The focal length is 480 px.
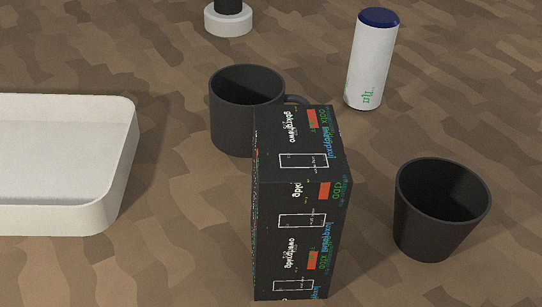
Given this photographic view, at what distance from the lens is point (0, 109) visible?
0.612 m

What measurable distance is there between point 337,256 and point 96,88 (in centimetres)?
42.4

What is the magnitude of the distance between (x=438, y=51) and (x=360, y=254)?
18.36 inches

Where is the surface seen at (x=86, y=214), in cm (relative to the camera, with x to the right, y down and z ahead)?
(-18.1, 6.0, 47.6)

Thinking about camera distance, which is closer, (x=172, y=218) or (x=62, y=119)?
(x=172, y=218)

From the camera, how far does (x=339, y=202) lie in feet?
1.196

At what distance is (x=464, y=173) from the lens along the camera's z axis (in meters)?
0.487

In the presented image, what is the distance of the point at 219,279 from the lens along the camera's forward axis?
465mm

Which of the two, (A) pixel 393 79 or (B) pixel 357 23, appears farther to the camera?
(A) pixel 393 79

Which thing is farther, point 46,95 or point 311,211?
point 46,95

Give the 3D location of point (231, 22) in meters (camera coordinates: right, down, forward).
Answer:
(-0.065, -0.216, 0.795)

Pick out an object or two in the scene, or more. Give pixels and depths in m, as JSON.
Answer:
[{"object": "box", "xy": [296, 200], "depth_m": 0.360}, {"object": "can", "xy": [370, 57], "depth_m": 0.619}, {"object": "mug", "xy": [242, 91], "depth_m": 0.636}, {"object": "cup", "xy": [438, 200], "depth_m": 0.516}]

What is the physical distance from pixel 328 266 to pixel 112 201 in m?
0.233

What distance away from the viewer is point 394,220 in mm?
493

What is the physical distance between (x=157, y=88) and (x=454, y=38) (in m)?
0.524

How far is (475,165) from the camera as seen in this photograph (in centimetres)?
60.4

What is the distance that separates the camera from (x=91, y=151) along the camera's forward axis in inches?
23.08

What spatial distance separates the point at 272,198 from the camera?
0.357 meters
